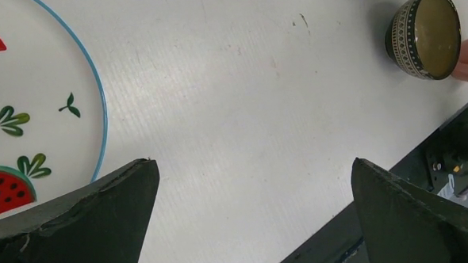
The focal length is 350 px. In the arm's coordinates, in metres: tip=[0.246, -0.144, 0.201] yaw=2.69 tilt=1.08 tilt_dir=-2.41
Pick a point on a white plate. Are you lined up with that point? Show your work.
White plate: pixel (35, 78)
Where the gripper would land if it went straight down: (139, 159)
Gap right in the image ≈ -0.078 m
Gap up in the image ≈ 0.059 m
Image right, in the arm's axes = (cos(yaw), sin(yaw)) = (cos(2.69), sin(2.69)) = (-0.900, 0.436)
Image up, in the arm's axes = (-sin(yaw), cos(yaw)) = (-0.436, -0.900)
Move = gap right · image right + gap up · image up = -0.078 · (-0.900, 0.436) + 0.059 · (-0.436, -0.900) = (0.044, -0.087) m
Target = tip + move = (0.246, -0.144) + (0.044, -0.087) = (0.290, -0.231) m
Length of the move = √(0.044² + (-0.087)²) = 0.097 m
Lined up (within 0.02 m)? 0.097 ≥ 0.02, so no
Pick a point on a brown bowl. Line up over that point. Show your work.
Brown bowl: pixel (423, 38)
Where the gripper would land if it went straight down: (139, 159)
Gap right in the image ≈ 0.338 m
Gap up in the image ≈ 0.153 m
Image right, in the arm's axes = (cos(yaw), sin(yaw)) = (cos(2.69), sin(2.69)) = (-0.900, 0.436)
Image up, in the arm's axes = (-sin(yaw), cos(yaw)) = (-0.436, -0.900)
Move = gap right · image right + gap up · image up = 0.338 · (-0.900, 0.436) + 0.153 · (-0.436, -0.900) = (-0.371, 0.010) m
Target = tip + move = (0.246, -0.144) + (-0.371, 0.010) = (-0.125, -0.134) m
Length of the move = √((-0.371)² + 0.010²) = 0.371 m
Lined up before moving (within 0.02 m)? 0.371 ≥ 0.02, so no
